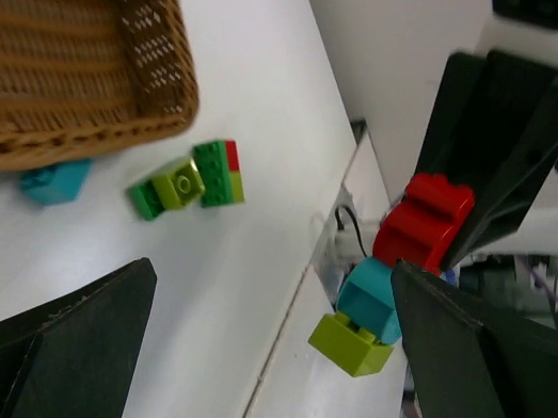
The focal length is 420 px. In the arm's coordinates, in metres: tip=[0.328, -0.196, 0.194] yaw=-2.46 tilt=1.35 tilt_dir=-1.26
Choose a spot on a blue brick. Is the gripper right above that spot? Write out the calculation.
Blue brick: at (52, 185)
Going straight down, the gripper lands at: (1, 295)
Error right in the picture ≈ 0.003 m
Error up in the picture ≈ 0.064 m
Picture right, in the arm's axes = (cos(yaw), sin(yaw)) = (cos(-2.46), sin(-2.46)) = (-0.777, -0.630)
Picture up, in the arm's axes = (-sin(yaw), cos(yaw)) = (0.630, -0.777)
Move = error right × picture right + error up × picture up = 0.003 × (-0.777, -0.630) + 0.064 × (0.630, -0.777) = (0.038, -0.052) m
New position = tip + move = (0.328, -0.196) + (0.038, -0.052) = (0.366, -0.248) m
Distance to move = √(0.038² + (-0.052)²) = 0.064 m
Lined up (within 0.02 m)? 0.064 ≥ 0.02, so no
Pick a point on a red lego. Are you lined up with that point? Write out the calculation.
Red lego: at (417, 232)
Going straight down, the gripper lands at: (1, 295)
Error right in the picture ≈ 0.097 m
Error up in the picture ≈ 0.029 m
Picture right, in the arm's axes = (cos(yaw), sin(yaw)) = (cos(-2.46), sin(-2.46)) = (-0.777, -0.630)
Picture up, in the arm's axes = (-sin(yaw), cos(yaw)) = (0.630, -0.777)
Move = error right × picture right + error up × picture up = 0.097 × (-0.777, -0.630) + 0.029 × (0.630, -0.777) = (-0.057, -0.084) m
New position = tip + move = (0.328, -0.196) + (-0.057, -0.084) = (0.271, -0.280) m
Distance to move = √((-0.057)² + (-0.084)²) = 0.102 m
Lined up (within 0.02 m)? 0.102 ≥ 0.02, so no
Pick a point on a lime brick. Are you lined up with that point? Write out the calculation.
Lime brick: at (351, 347)
Going straight down, the gripper lands at: (1, 295)
Error right in the picture ≈ 0.089 m
Error up in the picture ≈ -0.030 m
Picture right, in the arm's axes = (cos(yaw), sin(yaw)) = (cos(-2.46), sin(-2.46)) = (-0.777, -0.630)
Picture up, in the arm's axes = (-sin(yaw), cos(yaw)) = (0.630, -0.777)
Move = error right × picture right + error up × picture up = 0.089 × (-0.777, -0.630) + (-0.030) × (0.630, -0.777) = (-0.088, -0.033) m
New position = tip + move = (0.328, -0.196) + (-0.088, -0.033) = (0.240, -0.229) m
Distance to move = √((-0.088)² + (-0.033)²) = 0.094 m
Lined up (within 0.02 m)? 0.094 ≥ 0.02, so no
